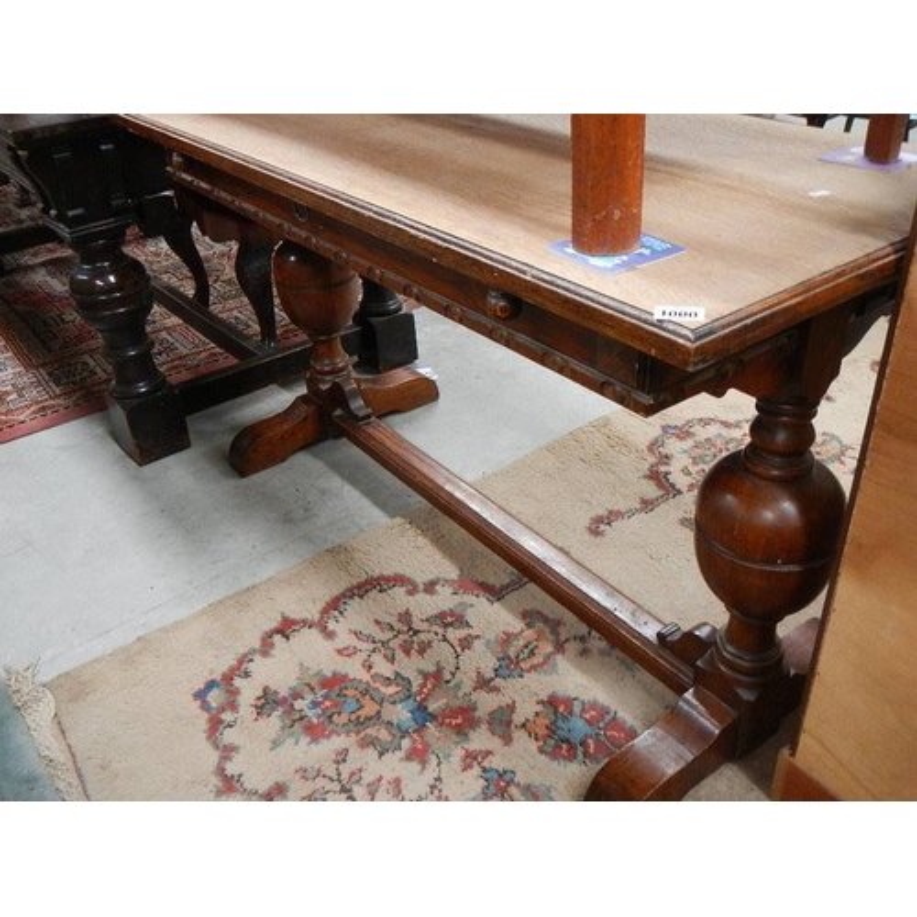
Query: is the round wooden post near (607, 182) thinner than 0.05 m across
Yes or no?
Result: no
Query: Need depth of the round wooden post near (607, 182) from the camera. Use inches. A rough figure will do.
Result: 53 in
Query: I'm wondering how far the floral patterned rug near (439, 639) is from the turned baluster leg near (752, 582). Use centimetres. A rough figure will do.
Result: 54 cm
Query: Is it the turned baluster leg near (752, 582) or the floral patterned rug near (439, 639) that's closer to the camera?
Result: the turned baluster leg
